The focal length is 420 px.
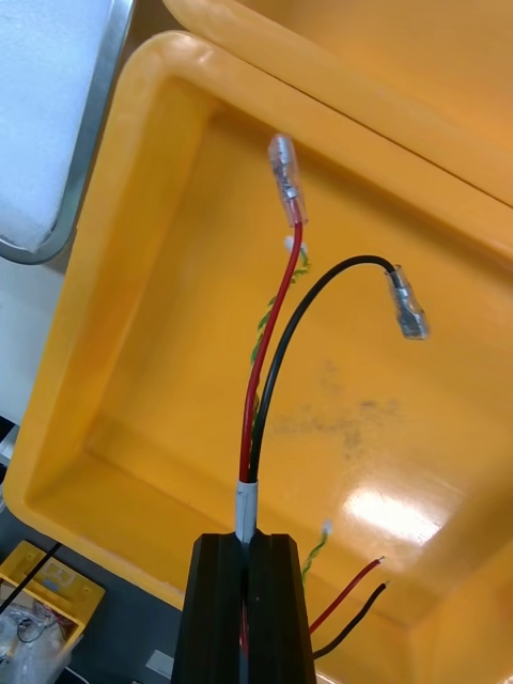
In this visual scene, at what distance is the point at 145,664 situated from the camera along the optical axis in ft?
6.267

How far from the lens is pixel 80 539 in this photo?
11.01 inches

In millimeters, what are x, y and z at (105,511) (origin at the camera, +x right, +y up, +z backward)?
(-102, -122, -302)

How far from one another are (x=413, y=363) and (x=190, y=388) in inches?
5.71

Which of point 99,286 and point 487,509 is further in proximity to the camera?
point 487,509

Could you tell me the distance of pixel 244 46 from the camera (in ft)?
0.501

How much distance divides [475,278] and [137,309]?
20.2 cm

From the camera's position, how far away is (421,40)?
0.192 metres

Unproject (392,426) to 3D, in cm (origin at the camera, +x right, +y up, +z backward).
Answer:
(9.3, -5.5, -27.1)

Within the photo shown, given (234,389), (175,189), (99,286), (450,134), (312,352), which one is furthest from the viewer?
(234,389)

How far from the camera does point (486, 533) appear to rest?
0.942 ft

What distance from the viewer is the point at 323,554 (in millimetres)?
324

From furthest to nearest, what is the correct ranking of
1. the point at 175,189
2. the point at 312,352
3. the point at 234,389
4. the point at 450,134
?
the point at 234,389, the point at 312,352, the point at 175,189, the point at 450,134

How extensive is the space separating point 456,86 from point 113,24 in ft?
0.536

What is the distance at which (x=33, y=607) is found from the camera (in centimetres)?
172.1

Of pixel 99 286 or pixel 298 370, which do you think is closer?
pixel 99 286

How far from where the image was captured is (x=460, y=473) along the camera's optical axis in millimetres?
273

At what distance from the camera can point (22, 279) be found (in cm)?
29.3

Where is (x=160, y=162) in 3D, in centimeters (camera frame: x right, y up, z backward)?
(-4.2, 8.6, -20.3)

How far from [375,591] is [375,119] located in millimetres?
332

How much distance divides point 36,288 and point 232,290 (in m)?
0.142

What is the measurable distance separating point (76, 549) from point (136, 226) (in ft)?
0.716

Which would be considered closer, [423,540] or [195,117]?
[195,117]
